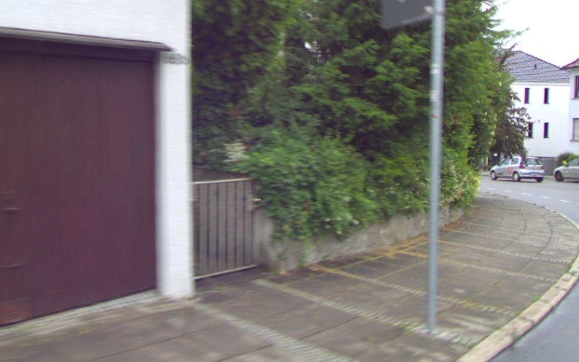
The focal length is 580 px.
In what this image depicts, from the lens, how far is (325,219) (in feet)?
24.0

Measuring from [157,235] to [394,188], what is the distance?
4766 mm

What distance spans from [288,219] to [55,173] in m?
2.92

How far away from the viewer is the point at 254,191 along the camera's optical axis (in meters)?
6.81

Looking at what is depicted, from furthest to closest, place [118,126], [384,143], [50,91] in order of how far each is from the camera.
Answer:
1. [384,143]
2. [118,126]
3. [50,91]

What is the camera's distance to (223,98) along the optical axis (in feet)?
24.7

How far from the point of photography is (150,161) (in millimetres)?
5215

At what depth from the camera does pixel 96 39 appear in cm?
444

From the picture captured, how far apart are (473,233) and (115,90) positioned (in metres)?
8.22

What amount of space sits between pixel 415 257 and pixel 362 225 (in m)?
0.86

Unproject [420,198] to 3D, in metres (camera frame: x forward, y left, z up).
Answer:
(9.91, -2.07, -0.26)

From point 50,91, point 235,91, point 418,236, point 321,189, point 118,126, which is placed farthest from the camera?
point 418,236

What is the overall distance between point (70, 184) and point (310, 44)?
4.96 metres

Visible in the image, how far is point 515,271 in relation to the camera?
8280mm

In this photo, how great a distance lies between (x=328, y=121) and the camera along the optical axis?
8.49 meters

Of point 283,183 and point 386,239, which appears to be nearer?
point 283,183

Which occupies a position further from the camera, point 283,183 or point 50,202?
point 283,183

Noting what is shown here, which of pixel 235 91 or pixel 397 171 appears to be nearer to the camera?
pixel 235 91

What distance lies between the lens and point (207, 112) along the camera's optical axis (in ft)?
24.5

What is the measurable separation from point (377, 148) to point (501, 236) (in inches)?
151

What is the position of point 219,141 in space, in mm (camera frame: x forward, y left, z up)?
(7647, 942, 514)

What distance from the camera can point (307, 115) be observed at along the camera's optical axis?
7557mm

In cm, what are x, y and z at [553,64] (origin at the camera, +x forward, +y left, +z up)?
(5874, -2403, 1051)
